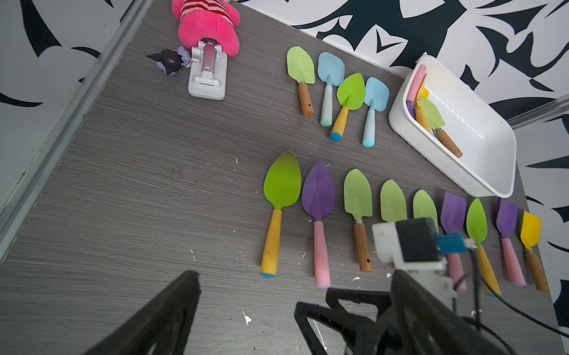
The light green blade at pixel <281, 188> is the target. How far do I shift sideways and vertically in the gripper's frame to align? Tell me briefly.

Move 1.6 cm left and 10.9 cm down.

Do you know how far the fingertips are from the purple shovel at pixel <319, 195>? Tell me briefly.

I'd put it at 30.4 cm.

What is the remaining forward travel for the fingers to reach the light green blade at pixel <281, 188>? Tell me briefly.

I'd say 26.1 cm.

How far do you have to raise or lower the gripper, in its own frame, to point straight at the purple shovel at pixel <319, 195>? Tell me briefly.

The gripper should go 13.0 cm down.

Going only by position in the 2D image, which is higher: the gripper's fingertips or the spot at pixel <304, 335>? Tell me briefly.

In the 2D image, the gripper's fingertips appear higher than the spot at pixel <304, 335>.

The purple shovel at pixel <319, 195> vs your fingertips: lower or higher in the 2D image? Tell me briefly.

The purple shovel at pixel <319, 195> is higher in the 2D image.

